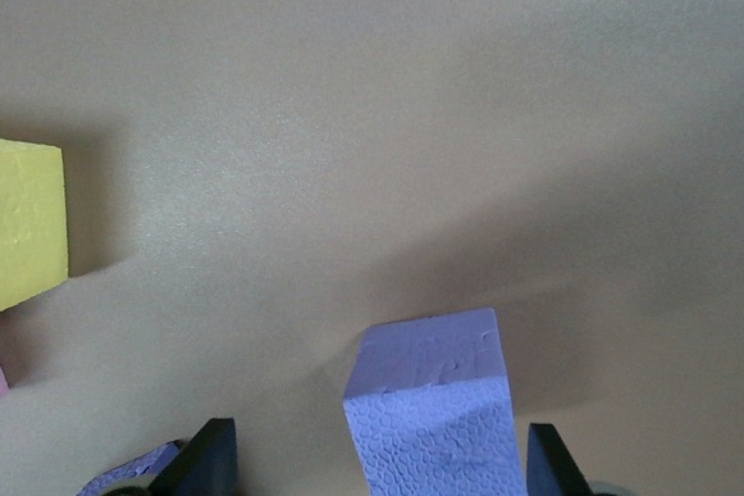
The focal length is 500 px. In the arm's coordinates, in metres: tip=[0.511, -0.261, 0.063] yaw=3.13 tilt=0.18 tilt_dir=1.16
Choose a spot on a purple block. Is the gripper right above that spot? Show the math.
Purple block: pixel (436, 417)
Going straight down, the gripper lands at: (386, 428)
Error right in the image ≈ 0.017 m
Error up in the image ≈ 0.005 m
Image right, in the arm's axes = (cos(yaw), sin(yaw)) = (cos(3.13), sin(3.13)) = (-1.000, 0.012)
Image up, in the arm's axes = (-sin(yaw), cos(yaw)) = (-0.012, -1.000)
Move = error right * image right + error up * image up = 0.017 * (-1.000, 0.012) + 0.005 * (-0.012, -1.000) = (-0.017, -0.005) m
Target = tip + move = (0.511, -0.261) + (-0.017, -0.005) = (0.494, -0.266) m
Distance to move = sqrt((-0.017)^2 + (-0.005)^2) = 0.018 m
Lined up (within 0.02 m)? 0.018 < 0.02, so yes
